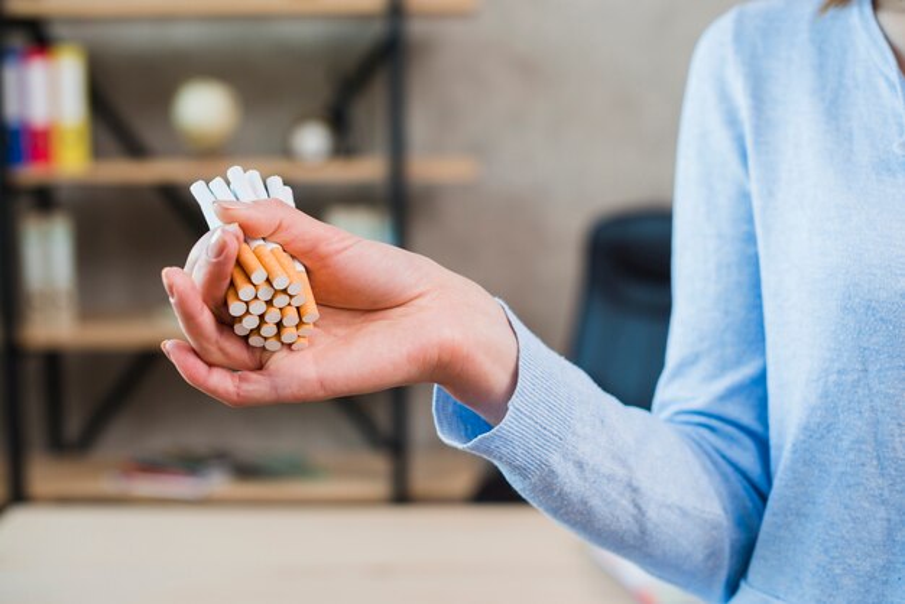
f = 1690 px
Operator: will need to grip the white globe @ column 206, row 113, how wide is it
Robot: 0.16 m
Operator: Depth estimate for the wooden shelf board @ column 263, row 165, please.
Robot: 3.63 m
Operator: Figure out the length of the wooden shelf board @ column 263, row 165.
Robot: 0.99 m
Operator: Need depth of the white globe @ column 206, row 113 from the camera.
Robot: 3.67 m
